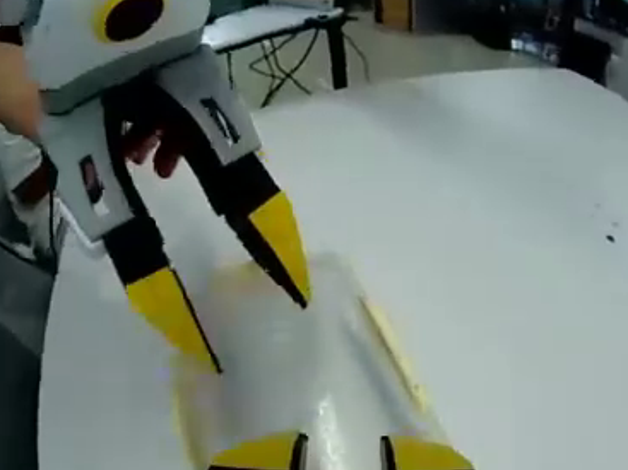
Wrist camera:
Which one is less deep in the scene, the yellow latch at 392,354 or the point at 339,130?

the yellow latch at 392,354

is the point at 192,24 further away than 20cm from cam
Return a boolean.

false

Depth of the container at 288,411 from the viewer?

21.9cm

The yellow latch at 392,354 from the point at 339,130, distance?

35.4cm

